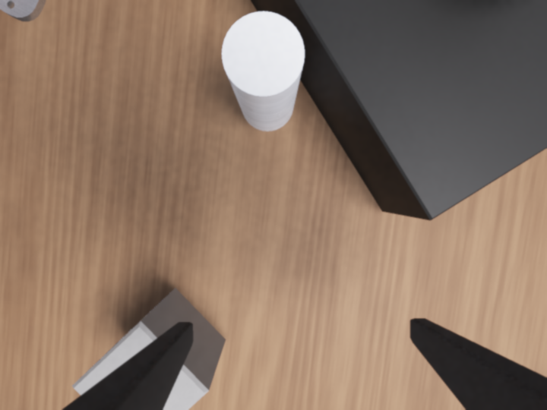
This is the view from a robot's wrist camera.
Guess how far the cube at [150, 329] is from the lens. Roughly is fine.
0.11 meters
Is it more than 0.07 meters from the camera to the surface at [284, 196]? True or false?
true
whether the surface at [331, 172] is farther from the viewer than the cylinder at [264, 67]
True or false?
true
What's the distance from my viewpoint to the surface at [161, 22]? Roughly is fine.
0.14 meters
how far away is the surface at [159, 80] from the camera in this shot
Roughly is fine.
0.15 meters
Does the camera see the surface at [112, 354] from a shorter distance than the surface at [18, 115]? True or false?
true
